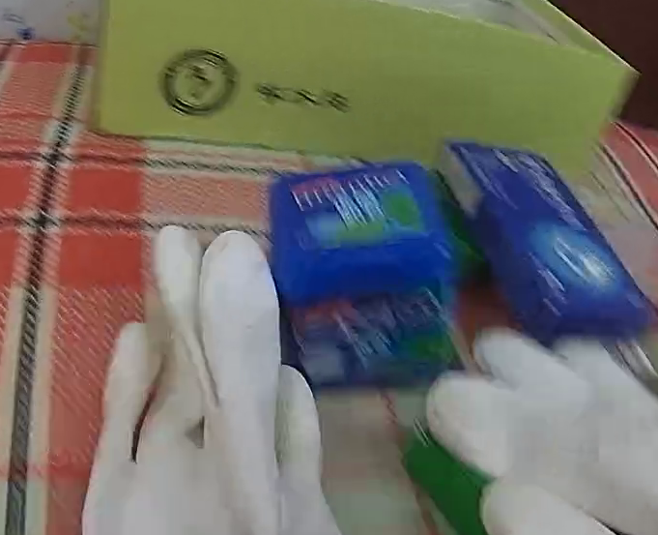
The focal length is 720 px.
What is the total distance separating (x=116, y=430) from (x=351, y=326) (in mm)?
77

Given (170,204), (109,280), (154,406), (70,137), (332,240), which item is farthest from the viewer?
(70,137)

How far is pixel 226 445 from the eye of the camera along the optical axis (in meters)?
0.155

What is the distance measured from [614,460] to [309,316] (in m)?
0.097

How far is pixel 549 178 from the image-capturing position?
31.6cm

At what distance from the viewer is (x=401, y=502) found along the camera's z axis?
0.205 metres

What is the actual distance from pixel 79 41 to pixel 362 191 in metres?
0.292

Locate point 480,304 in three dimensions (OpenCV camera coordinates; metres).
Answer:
(0.063, 0.014, 0.296)

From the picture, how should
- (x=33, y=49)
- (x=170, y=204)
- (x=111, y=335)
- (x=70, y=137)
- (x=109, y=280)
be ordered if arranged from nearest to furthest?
1. (x=111, y=335)
2. (x=109, y=280)
3. (x=170, y=204)
4. (x=70, y=137)
5. (x=33, y=49)

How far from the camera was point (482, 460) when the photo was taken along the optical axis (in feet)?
0.625

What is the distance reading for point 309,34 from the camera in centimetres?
32.0

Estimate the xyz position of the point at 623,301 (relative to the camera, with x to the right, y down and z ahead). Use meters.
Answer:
(0.112, 0.010, 0.257)

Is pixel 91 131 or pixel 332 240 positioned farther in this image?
pixel 91 131

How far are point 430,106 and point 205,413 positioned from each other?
0.782 ft

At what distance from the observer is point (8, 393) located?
20.1cm

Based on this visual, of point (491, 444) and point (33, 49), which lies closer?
point (491, 444)

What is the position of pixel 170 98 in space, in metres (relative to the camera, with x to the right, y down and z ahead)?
(-0.072, -0.081, 0.326)

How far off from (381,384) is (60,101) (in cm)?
23.1

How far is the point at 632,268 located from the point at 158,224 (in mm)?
239

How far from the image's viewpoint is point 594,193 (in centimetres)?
42.7

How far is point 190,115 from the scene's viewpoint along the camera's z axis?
0.334m

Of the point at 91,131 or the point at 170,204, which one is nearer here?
the point at 170,204

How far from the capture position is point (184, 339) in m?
0.189
